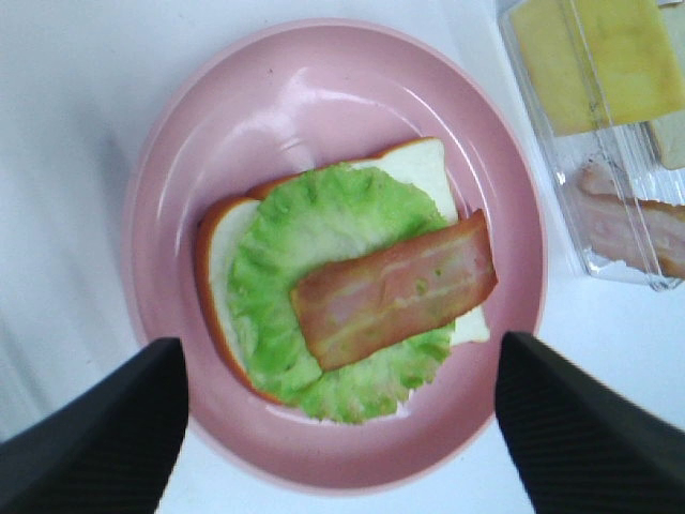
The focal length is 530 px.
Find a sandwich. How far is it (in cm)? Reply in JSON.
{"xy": [344, 275], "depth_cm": 22.5}
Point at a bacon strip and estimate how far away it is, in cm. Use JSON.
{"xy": [360, 305], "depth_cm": 22.6}
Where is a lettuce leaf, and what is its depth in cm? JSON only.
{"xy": [336, 213], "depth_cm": 23.0}
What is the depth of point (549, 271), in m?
0.327
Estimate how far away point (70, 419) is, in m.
0.083
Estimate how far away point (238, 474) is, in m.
0.236
